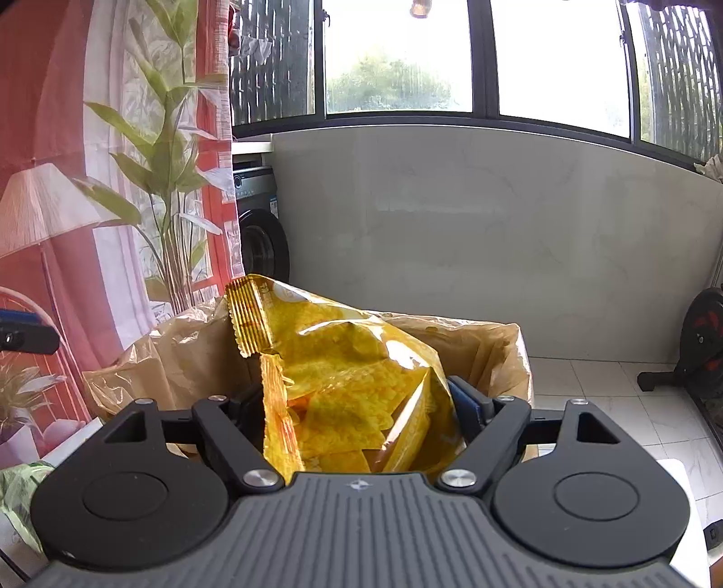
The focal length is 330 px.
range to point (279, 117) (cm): 143.8
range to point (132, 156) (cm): 47.2
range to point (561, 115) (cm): 109.8
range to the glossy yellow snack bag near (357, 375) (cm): 11.3
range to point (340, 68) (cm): 126.5
